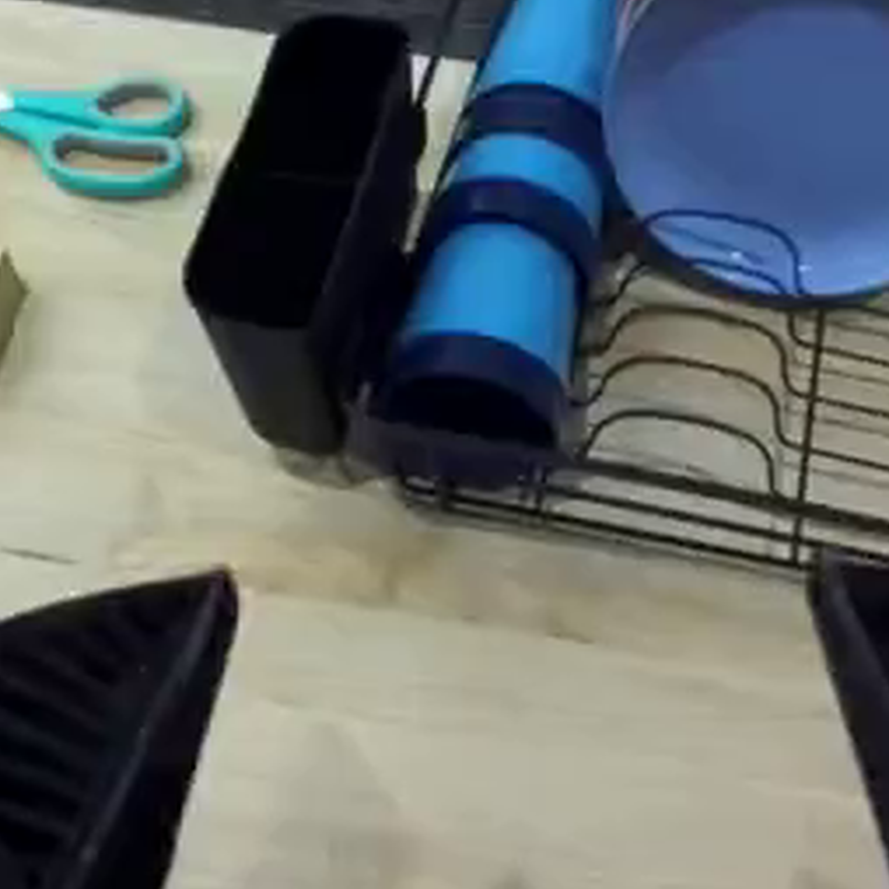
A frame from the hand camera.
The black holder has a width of 8.1cm.
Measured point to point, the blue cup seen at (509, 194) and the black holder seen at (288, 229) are 9.1cm apart.
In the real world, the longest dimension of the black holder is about 17.3cm.
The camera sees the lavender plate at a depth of 53.9cm.
